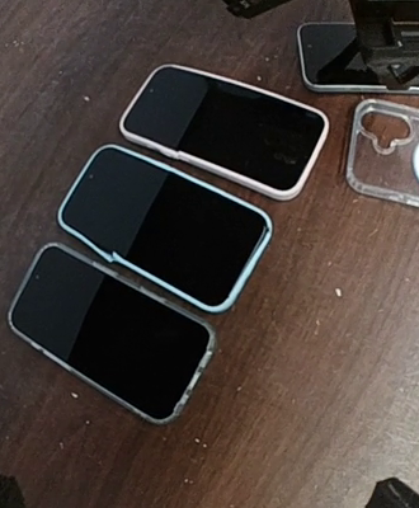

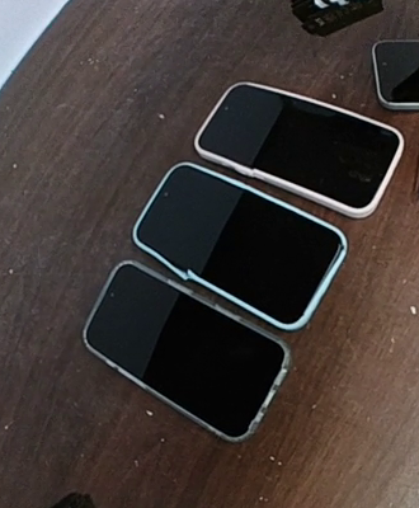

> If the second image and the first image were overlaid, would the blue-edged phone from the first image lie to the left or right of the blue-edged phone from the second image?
left
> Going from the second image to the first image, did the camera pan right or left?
right
